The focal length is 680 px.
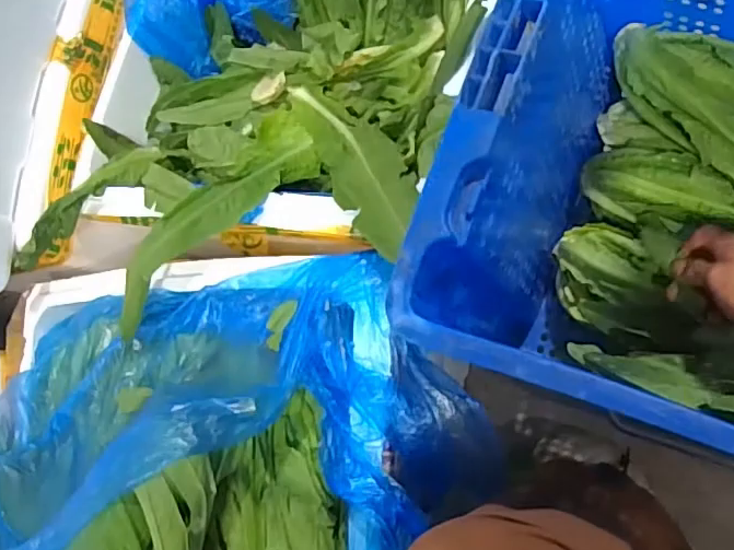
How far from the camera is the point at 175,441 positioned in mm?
459

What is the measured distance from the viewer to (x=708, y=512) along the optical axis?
66.9cm

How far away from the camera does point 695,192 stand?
561 mm

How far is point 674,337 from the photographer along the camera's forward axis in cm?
52.0

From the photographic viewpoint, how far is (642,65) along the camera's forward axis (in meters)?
0.572

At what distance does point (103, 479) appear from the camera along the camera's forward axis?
0.467 metres

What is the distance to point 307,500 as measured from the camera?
547mm

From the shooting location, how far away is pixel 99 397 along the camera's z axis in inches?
24.03

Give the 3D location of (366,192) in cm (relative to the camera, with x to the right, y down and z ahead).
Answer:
(-0.2, -7.0, 56.4)

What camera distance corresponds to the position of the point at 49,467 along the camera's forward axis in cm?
65.1
